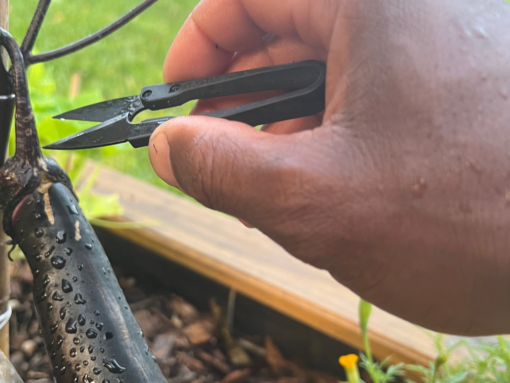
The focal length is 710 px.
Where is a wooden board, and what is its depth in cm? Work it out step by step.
Location: (255, 267)
Endpoints: (95, 183), (432, 358)
Apparent size = √((432 − 95)² + (358 − 183)²) = 380 px
Actual size ≈ 32.1 cm
Distance from the camera = focal length × actual size ÷ apparent size = 710 × 32.1 ÷ 380 = 60.0 cm
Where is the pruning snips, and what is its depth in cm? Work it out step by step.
Location: (186, 91)
Endpoints: (47, 146), (323, 82)
Apparent size = √((323 − 47)² + (146 − 82)²) = 283 px
Actual size ≈ 12.3 cm
Distance from the camera = focal length × actual size ÷ apparent size = 710 × 12.3 ÷ 283 = 30.9 cm
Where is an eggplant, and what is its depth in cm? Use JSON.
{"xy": [105, 361], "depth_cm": 27.8}
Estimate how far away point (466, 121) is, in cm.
25.6
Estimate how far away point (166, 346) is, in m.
0.579
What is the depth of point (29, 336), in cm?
56.8
